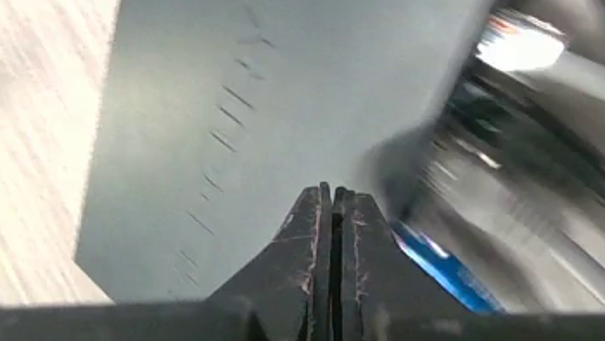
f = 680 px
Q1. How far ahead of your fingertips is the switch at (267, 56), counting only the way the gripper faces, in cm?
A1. 3.5 cm.

